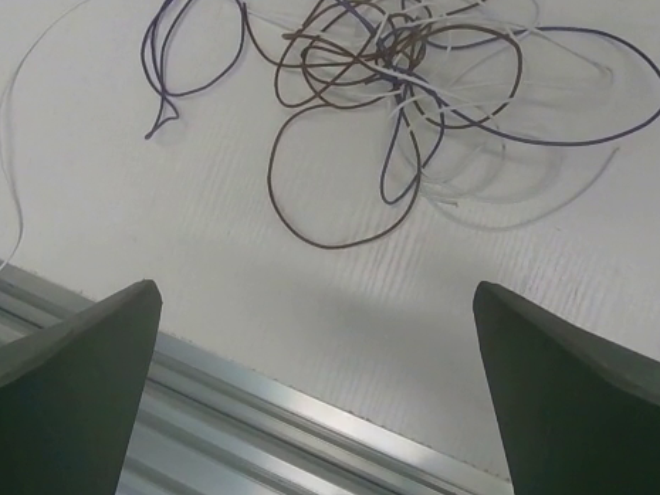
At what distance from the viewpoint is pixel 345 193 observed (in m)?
0.34

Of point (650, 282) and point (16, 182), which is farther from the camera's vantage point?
point (16, 182)

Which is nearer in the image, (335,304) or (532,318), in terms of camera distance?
(532,318)

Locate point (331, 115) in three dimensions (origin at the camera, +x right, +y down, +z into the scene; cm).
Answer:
(0.2, -8.1, 33.9)

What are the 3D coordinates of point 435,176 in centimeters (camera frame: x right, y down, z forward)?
(6.2, -4.2, 32.7)

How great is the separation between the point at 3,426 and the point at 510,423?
9.9 cm

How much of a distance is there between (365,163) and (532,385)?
0.23 meters

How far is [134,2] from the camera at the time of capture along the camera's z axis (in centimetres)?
36.5

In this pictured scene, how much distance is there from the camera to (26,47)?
0.38 m

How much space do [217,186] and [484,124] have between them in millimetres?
165

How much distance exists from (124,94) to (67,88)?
4.3 cm

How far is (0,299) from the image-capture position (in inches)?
14.68

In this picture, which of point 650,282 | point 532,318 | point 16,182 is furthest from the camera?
point 16,182

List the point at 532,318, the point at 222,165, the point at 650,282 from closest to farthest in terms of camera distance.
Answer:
the point at 532,318 → the point at 650,282 → the point at 222,165

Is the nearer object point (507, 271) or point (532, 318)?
point (532, 318)

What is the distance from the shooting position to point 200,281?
13.69 inches

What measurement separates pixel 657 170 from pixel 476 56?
119mm

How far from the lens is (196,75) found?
0.35m

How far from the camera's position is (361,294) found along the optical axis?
0.33 m

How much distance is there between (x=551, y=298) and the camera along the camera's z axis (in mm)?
313

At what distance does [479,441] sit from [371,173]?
0.541ft

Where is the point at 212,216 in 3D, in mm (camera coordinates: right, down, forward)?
(-73, -20, 348)

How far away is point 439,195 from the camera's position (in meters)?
0.33
